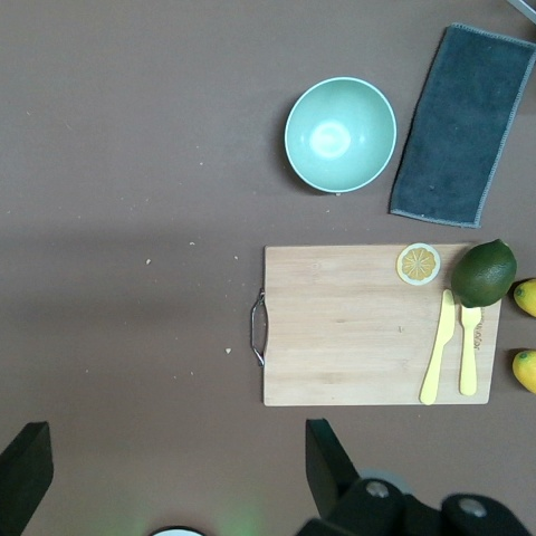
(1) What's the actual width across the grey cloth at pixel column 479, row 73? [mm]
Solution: 126mm.
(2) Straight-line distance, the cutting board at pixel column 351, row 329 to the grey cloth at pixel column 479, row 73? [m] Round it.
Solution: 0.37m.
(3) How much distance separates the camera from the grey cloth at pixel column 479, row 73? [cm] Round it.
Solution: 54cm.
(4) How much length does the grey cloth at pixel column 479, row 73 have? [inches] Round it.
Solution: 9in.
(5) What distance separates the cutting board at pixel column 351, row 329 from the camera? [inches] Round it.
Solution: 24in.
